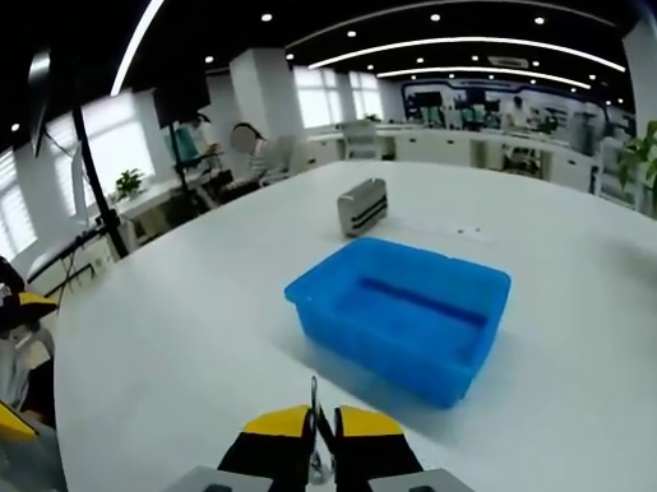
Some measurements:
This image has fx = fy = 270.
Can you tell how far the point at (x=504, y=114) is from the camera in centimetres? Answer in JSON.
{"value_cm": 385.6}
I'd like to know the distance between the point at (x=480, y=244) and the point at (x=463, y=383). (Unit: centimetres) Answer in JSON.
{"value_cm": 26.9}
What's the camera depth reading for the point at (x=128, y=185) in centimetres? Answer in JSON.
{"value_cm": 234.1}
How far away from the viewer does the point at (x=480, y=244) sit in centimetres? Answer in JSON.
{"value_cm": 35.0}
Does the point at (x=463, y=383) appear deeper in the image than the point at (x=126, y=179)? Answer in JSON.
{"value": false}
